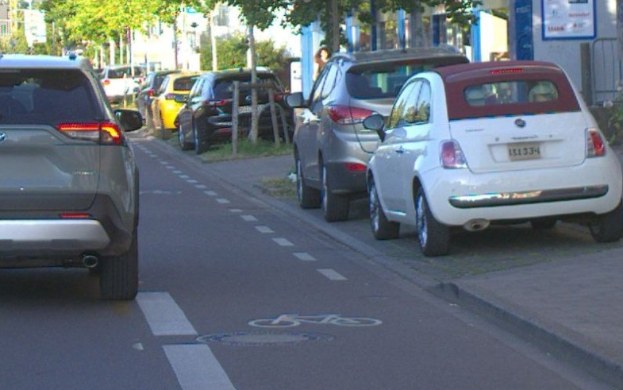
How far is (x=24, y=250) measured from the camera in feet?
55.4

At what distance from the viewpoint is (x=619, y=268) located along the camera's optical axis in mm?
18918

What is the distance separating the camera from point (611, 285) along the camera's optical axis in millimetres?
17463

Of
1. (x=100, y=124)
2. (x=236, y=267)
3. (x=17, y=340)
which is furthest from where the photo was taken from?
(x=236, y=267)

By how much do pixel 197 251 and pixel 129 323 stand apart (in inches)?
260

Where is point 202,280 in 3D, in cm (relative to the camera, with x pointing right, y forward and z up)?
(-80, 1990, -62)

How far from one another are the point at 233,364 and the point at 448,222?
768 centimetres

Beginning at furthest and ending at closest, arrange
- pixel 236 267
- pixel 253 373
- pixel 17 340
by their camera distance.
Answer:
1. pixel 236 267
2. pixel 17 340
3. pixel 253 373

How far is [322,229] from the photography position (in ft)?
84.3

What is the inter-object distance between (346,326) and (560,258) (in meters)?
4.56

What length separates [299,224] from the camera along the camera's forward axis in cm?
2648

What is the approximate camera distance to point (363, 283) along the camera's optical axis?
1938 cm

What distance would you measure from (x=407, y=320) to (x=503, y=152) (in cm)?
505

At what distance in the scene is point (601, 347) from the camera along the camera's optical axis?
13945 mm

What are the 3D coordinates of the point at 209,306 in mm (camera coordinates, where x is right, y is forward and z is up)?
(-663, 17593, -719)

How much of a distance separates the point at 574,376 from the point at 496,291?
11.8 feet

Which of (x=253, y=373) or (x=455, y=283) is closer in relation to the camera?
(x=253, y=373)

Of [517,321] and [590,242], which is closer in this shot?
[517,321]

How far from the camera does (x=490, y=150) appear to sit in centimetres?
2138

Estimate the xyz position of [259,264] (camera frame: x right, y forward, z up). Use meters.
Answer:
(-0.42, 21.53, -0.54)

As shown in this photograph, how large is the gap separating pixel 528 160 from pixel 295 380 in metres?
8.15

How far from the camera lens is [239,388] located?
13200 mm
